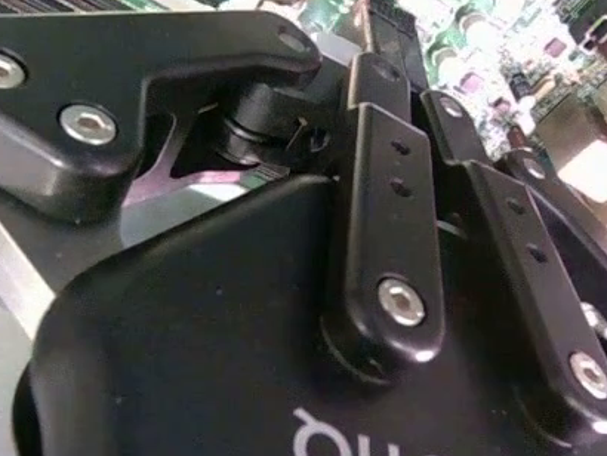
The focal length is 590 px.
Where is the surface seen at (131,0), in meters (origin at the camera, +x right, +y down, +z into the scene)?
(-0.053, -0.069, 0.182)

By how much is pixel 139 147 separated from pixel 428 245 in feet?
0.13

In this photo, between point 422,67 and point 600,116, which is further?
point 600,116

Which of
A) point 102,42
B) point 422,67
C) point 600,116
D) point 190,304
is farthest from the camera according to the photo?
point 600,116

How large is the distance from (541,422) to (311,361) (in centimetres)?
2.8

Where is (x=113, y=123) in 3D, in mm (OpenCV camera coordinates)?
(-24, -13, 75)

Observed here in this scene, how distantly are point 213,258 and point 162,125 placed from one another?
3.4 centimetres

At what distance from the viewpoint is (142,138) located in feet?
0.25

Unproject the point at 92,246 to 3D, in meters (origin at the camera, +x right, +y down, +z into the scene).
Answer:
(-0.026, 0.002, 0.072)

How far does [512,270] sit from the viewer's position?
79 mm

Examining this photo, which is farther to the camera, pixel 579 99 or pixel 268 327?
pixel 579 99

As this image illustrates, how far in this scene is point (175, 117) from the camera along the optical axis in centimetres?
9.3

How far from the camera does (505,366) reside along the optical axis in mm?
73

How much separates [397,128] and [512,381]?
0.147ft

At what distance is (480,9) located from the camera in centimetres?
18.2

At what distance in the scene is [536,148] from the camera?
215 mm

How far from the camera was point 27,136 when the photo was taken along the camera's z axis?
6.7 centimetres

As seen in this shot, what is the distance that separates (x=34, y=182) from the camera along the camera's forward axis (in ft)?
0.23

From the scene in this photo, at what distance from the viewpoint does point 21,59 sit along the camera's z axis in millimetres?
75

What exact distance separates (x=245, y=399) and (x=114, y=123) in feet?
0.13

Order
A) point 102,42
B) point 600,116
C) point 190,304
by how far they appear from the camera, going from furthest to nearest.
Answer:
point 600,116 → point 102,42 → point 190,304

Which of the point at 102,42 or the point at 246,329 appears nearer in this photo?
the point at 246,329

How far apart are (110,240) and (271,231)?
2.0cm
